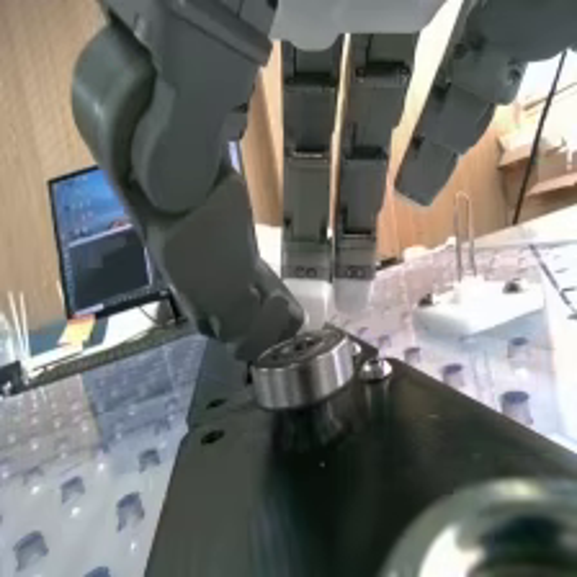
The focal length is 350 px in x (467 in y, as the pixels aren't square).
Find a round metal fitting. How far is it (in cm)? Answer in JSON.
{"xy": [305, 369], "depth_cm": 7.4}
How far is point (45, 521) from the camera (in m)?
0.101
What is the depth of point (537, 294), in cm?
13.8
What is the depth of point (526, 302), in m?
0.137
